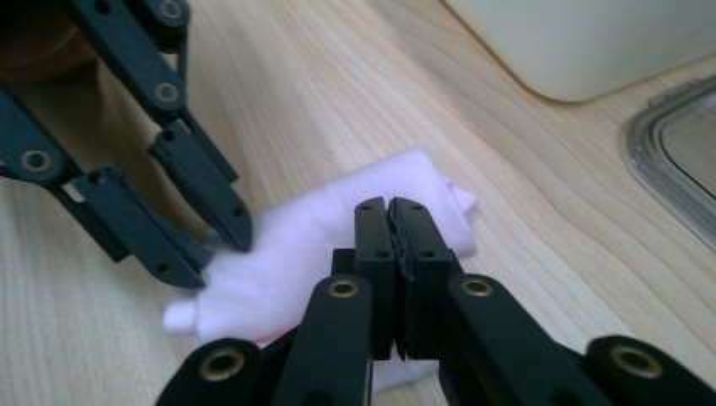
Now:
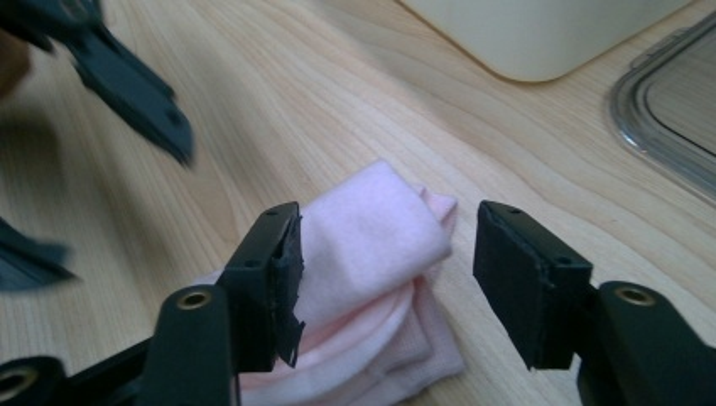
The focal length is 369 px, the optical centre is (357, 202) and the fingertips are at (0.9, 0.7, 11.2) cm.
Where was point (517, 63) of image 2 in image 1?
[546, 80]
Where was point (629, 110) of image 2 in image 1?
[644, 144]
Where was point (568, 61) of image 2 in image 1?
[592, 88]
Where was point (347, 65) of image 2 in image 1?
[379, 47]
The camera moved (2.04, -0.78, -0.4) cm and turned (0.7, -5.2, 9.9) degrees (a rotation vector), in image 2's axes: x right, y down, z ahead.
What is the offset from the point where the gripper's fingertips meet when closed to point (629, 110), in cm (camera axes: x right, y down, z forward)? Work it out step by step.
Match in image 1: (644, 144)
Lens distortion: small
With the camera's turn undone = (644, 144) rotated by (-0.7, 5.2, -9.9) degrees = (685, 89)
Parallax in x = 685 - 629 = 56 px
Pixels from centre = 685 - 357 = 328 px
Depth = (focal length * move right - pixels from centre * move ahead) / parallax = (369 * 2.04 - 328 * (-0.4)) / 56 = (752.76 - (-131.2)) / 56 = 883.96 / 56 = 15.8 cm
Right of the camera ~ 11.8 cm
Down from the camera ~ -4.0 cm
Offset = (right, down, depth) - fingertips = (11.8, -4.0, 15.8) - (0.9, 0.7, 11.2) = (10.9, -4.7, 4.6) cm
Is that point where the fingertips would close? no
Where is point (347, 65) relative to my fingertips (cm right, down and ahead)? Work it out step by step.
Match in image 1: (379, 47)
Lens distortion: small
With the camera's turn undone = (379, 47) rotated by (-0.7, 5.2, -9.9) degrees = (386, 47)
Parallax in x = 386 - 347 = 39 px
Pixels from centre = 386 - 357 = 29 px
Depth = (focal length * move right - pixels from centre * move ahead) / parallax = (369 * 2.04 - 29 * (-0.4)) / 39 = (752.76 - (-11.6)) / 39 = 764.36 / 39 = 19.6 cm
Right of the camera = (x - centre x) * depth / focal length = (347 - 357) * 19.6 / 369 = -0.5 cm
Down from the camera = (y - centre y) * depth / focal length = (65 - 202) * 19.6 / 369 = -7.3 cm
Offset = (right, down, depth) - fingertips = (-0.5, -7.3, 19.6) - (0.9, 0.7, 11.2) = (-1.4, -8.0, 8.4) cm
Is that point where the fingertips would close? no
